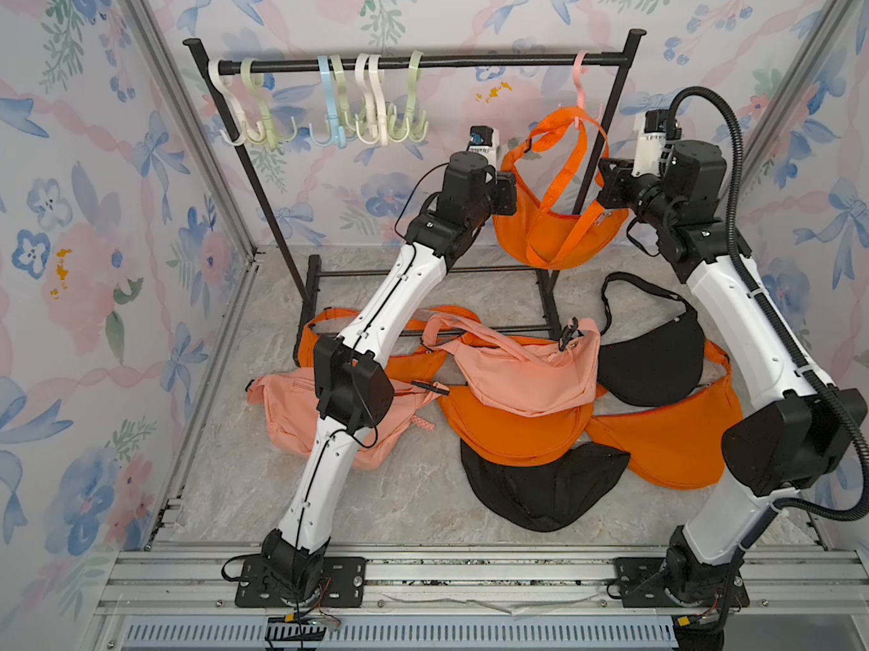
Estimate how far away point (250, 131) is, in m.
0.748
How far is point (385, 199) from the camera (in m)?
1.164
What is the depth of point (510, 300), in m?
1.136
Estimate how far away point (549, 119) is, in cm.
75.3
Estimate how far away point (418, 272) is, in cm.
64.2
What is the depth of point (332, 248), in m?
1.251
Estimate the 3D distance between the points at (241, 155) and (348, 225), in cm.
44.8
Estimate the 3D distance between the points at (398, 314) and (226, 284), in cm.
74.5
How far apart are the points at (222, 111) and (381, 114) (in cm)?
24.4
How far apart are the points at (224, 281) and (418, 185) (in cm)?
66.7
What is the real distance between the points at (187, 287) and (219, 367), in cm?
18.8
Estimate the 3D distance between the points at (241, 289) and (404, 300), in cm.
75.3
